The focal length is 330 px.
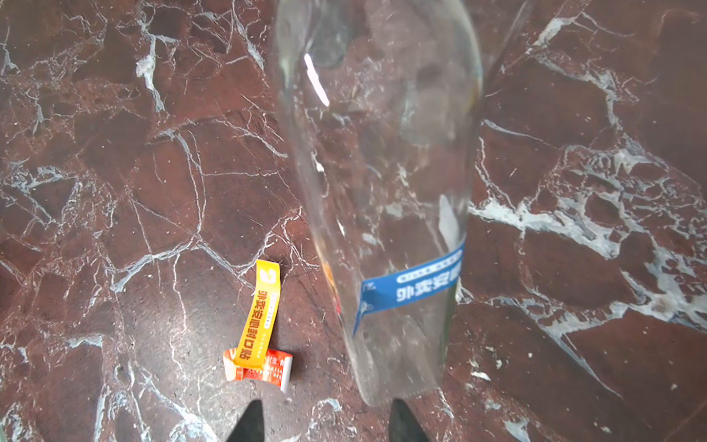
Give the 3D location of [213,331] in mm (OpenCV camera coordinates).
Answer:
(-110, 81, 246)

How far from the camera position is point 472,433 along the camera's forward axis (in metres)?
0.224

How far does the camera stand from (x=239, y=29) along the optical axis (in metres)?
0.326

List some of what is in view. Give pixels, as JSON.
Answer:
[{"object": "blue label band", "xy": [410, 285]}]

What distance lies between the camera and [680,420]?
0.224m

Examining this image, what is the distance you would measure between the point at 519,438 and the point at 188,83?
1.256ft

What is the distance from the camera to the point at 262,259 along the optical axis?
26.1 centimetres

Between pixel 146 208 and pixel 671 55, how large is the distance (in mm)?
456

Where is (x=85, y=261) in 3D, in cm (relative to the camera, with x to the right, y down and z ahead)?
(-23.4, 3.3, 26.5)

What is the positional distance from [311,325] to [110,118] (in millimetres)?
271

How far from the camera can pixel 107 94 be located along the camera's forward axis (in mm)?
312

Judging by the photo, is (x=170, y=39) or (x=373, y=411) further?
(x=170, y=39)

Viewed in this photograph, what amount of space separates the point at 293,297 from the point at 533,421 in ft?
0.591

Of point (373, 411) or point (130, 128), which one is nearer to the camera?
point (373, 411)

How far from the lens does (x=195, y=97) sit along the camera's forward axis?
12.05 inches

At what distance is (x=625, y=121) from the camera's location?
11.10 inches

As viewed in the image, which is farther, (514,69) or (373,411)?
(514,69)

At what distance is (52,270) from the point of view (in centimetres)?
26.4
